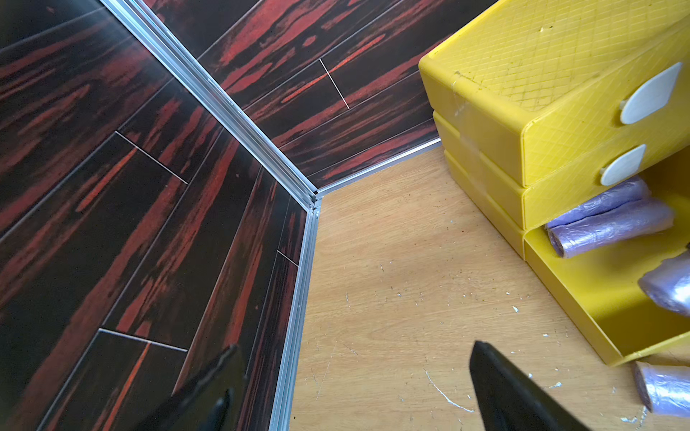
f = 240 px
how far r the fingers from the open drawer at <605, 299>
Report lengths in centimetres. 34.3 centimetres
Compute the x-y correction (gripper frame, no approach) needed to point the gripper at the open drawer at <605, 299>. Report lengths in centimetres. 28.9 centimetres to the right, 11.4 centimetres down
